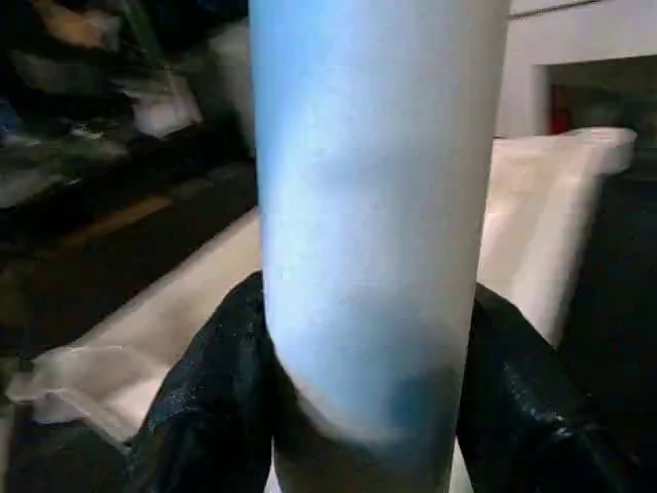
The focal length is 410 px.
3 centimeters: is the leg @ x=370, y=225 farther than that from the camera?
a) Yes b) No
Answer:
a
Estimate the distance from the camera to the point at x=453, y=149.
a) 11.1 centimeters b) 1.9 centimeters c) 3.4 centimeters d) 6.1 centimeters
Answer:
d
Depth of the point at x=338, y=203 from the viewer?
a) 6.3 centimeters b) 9.3 centimeters
Answer:
a
